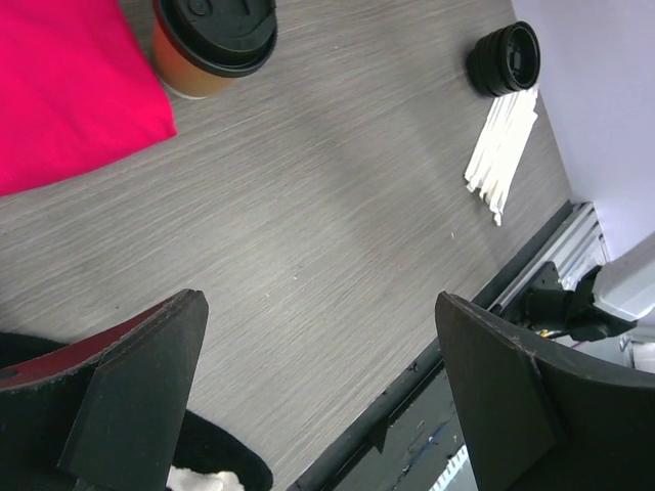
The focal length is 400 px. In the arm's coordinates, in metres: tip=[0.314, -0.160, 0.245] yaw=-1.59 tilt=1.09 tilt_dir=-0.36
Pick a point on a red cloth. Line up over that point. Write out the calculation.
Red cloth: pixel (85, 102)
Going straight down, the gripper lands at: (174, 294)
Gap right in the image: about -0.077 m
Gap up in the image: about 0.140 m
Image right, in the arm's axes = (cos(yaw), sin(yaw)) = (cos(-1.59), sin(-1.59)) = (-0.019, -1.000)
Image up, in the arm's axes = (-sin(yaw), cos(yaw)) = (1.000, -0.019)
Move = gap right * image right + gap up * image up = -0.077 * (-0.019, -1.000) + 0.140 * (1.000, -0.019) = (0.141, 0.074) m
New position = tip + move = (0.314, -0.160) + (0.141, 0.074) = (0.455, -0.086) m
Length of the move = sqrt(0.141^2 + 0.074^2) = 0.159 m
Lined up before the move (within 0.02 m)? 0.159 >= 0.02, so no
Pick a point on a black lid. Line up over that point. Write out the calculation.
Black lid: pixel (226, 36)
Going straight down, the gripper lands at: (174, 294)
Gap right in the image: about 0.001 m
Gap up in the image: about 0.175 m
Image right, in the arm's axes = (cos(yaw), sin(yaw)) = (cos(-1.59), sin(-1.59)) = (-0.019, -1.000)
Image up, in the arm's axes = (-sin(yaw), cos(yaw)) = (1.000, -0.019)
Move = gap right * image right + gap up * image up = 0.001 * (-0.019, -1.000) + 0.175 * (1.000, -0.019) = (0.175, -0.004) m
New position = tip + move = (0.314, -0.160) + (0.175, -0.004) = (0.489, -0.164) m
Length of the move = sqrt(0.175^2 + (-0.004)^2) = 0.175 m
Lined up before the move (within 0.02 m)? 0.175 >= 0.02, so no
